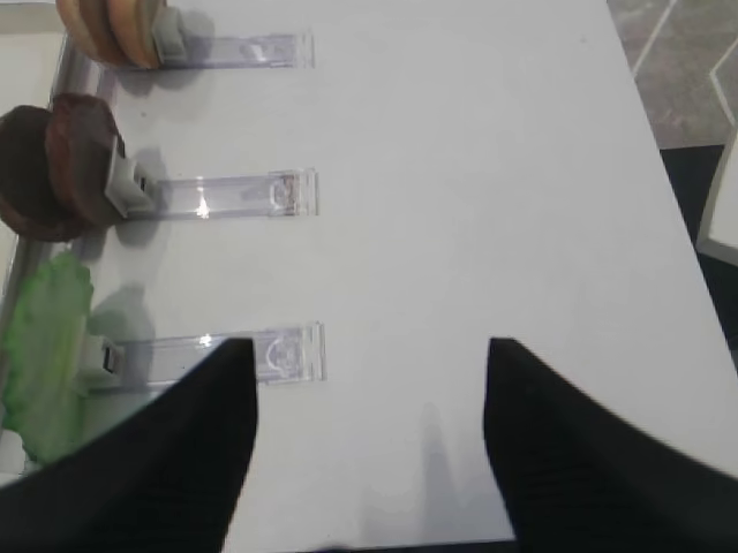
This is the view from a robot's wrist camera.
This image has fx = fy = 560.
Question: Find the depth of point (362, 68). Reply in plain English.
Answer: Point (362, 68) lies at roughly 48.1 cm from the camera.

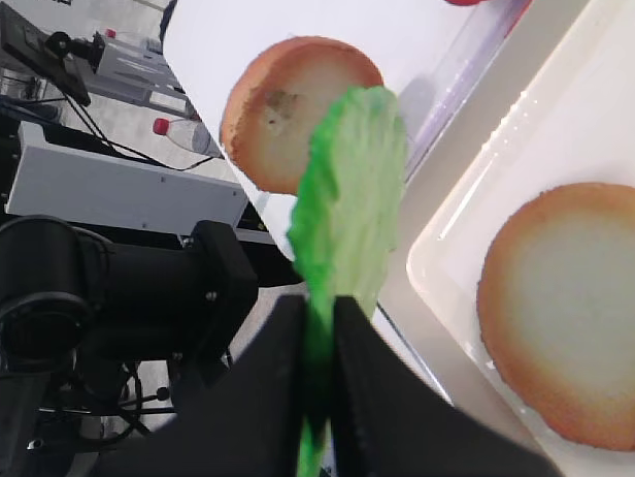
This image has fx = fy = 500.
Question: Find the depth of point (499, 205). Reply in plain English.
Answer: Point (499, 205) lies at roughly 24.9 cm from the camera.

